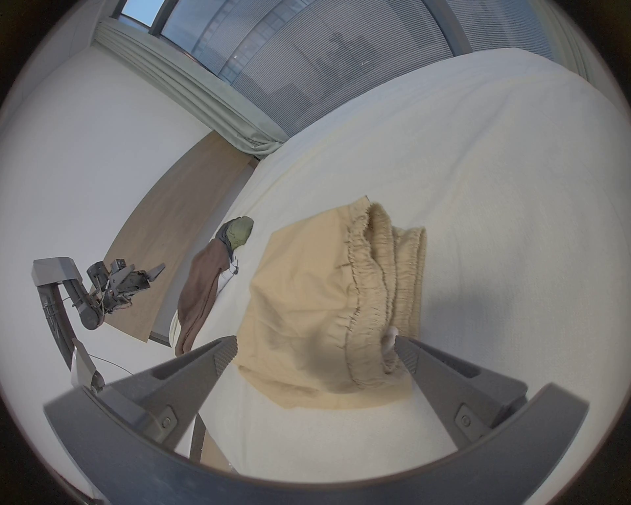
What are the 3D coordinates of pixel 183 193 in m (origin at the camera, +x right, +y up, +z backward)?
(-0.799, 0.361, -0.852)

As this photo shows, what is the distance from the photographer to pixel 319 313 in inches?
7.02

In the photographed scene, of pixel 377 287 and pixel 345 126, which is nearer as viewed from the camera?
pixel 377 287

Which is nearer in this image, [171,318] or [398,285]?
[398,285]

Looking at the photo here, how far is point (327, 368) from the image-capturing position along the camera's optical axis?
0.114 meters

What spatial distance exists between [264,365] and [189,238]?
997mm

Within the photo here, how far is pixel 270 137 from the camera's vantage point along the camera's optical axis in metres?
1.085

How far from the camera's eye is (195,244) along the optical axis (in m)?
0.887

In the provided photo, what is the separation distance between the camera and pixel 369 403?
0.114m

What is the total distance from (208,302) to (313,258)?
1.310 ft

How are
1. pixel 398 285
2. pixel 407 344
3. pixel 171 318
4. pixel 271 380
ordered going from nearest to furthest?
pixel 407 344, pixel 398 285, pixel 271 380, pixel 171 318

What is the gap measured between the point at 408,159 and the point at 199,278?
2.138 ft

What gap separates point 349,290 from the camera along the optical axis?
0.536 ft

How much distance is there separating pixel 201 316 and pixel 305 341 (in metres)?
0.442

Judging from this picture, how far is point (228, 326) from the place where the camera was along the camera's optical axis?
13.01 inches

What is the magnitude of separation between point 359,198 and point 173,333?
96.5 cm

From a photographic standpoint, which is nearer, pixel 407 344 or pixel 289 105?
pixel 407 344

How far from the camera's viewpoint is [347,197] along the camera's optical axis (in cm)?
28.1

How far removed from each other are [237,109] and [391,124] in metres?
1.130

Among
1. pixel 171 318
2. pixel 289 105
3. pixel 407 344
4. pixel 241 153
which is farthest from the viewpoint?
pixel 241 153

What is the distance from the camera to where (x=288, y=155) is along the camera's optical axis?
771mm

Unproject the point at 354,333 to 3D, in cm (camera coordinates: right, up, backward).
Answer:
(3.0, -6.1, -12.1)

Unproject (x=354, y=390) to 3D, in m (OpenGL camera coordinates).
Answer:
(0.029, -0.101, -0.103)
